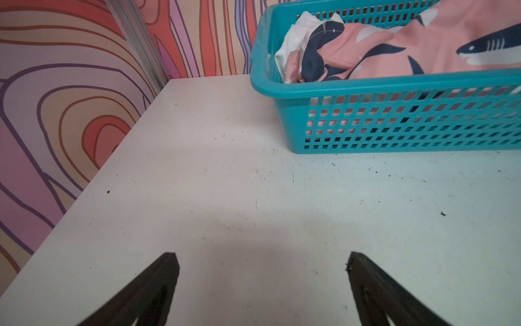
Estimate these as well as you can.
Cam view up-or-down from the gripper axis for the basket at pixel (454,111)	up
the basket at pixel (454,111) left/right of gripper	right
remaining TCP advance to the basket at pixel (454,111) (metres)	0.10
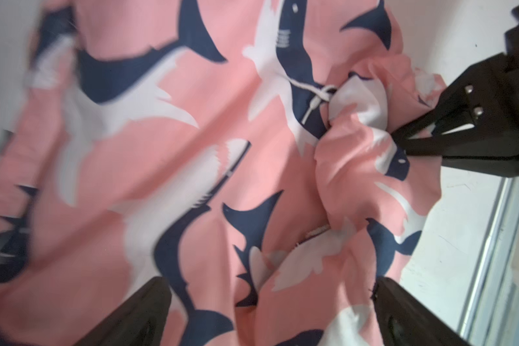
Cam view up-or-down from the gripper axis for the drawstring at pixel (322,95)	up
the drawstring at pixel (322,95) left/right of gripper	right
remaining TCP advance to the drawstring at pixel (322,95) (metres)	0.13
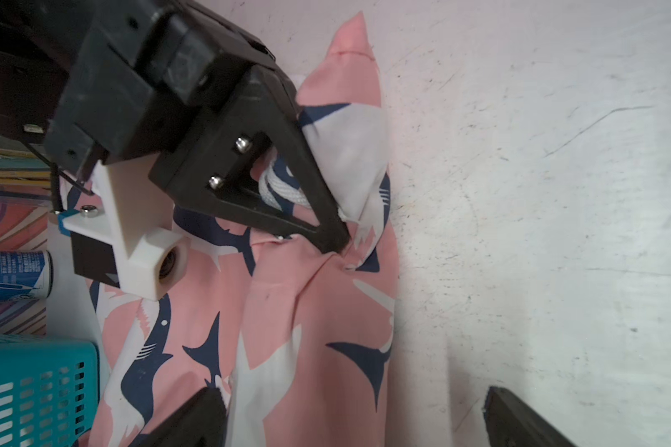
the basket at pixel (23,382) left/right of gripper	left
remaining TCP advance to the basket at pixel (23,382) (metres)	0.12
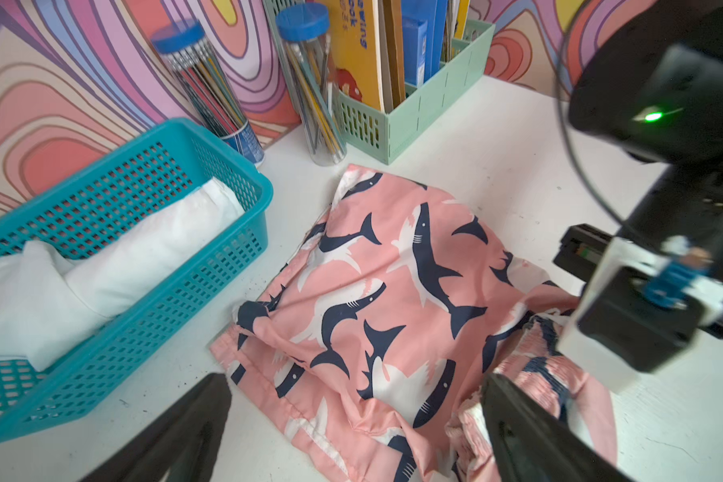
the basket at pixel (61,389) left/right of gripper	left
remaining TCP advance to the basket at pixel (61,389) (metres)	0.10
